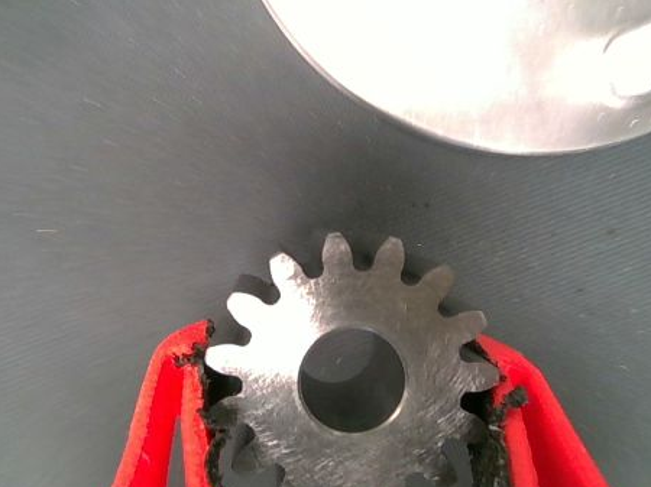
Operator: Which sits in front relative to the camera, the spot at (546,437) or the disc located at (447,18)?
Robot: spot at (546,437)
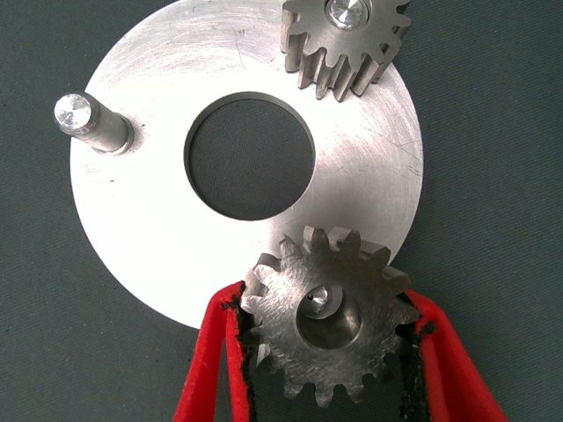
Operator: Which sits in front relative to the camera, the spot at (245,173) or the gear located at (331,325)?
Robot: gear located at (331,325)
